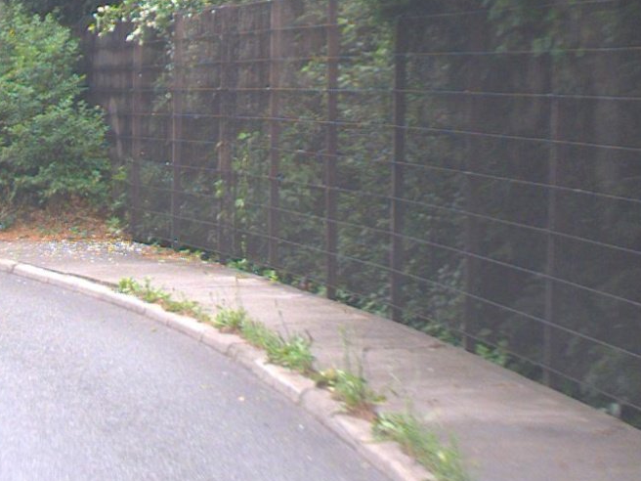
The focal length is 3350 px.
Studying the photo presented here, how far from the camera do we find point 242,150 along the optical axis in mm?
25053

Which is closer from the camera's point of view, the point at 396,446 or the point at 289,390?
the point at 396,446

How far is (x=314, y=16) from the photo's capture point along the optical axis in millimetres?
22467

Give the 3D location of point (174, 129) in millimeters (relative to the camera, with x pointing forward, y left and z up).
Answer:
(28067, 1226, 920)

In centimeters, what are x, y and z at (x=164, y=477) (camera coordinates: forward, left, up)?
(1281, 60, -90)

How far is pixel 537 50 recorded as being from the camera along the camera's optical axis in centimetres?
1611

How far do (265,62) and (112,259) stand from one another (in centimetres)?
217

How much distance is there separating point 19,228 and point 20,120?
0.97 metres

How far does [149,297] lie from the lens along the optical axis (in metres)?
21.9

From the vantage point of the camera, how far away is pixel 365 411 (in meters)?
14.5

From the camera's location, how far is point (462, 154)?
17815mm

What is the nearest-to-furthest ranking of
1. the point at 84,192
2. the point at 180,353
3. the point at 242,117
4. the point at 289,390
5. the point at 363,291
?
1. the point at 289,390
2. the point at 180,353
3. the point at 363,291
4. the point at 242,117
5. the point at 84,192

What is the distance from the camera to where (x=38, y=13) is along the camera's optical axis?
3030 centimetres

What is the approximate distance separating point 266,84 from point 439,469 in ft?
39.1

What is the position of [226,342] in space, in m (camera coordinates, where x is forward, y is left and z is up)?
(19.03, 0.54, -0.58)

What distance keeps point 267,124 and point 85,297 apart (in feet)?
7.13

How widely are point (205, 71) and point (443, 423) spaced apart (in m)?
14.0

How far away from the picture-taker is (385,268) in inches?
783

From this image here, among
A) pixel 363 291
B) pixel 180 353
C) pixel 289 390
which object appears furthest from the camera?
pixel 363 291

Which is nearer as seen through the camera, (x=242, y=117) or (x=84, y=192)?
(x=242, y=117)

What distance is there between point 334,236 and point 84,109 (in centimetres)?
530

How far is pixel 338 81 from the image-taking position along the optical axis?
70.1ft

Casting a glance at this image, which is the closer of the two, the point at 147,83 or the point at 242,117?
the point at 242,117
